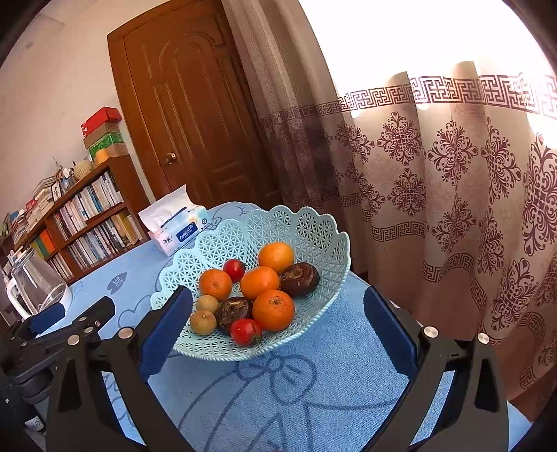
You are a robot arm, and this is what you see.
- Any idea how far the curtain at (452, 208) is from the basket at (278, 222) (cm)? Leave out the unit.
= 34.0
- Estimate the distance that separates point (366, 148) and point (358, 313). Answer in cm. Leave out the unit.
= 46.1
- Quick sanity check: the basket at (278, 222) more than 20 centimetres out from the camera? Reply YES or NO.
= YES.
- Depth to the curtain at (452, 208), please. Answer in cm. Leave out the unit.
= 31.1
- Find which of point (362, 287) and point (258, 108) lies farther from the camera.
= point (258, 108)
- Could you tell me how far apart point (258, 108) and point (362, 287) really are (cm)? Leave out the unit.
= 98.0
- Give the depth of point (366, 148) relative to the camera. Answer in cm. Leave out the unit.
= 49.7
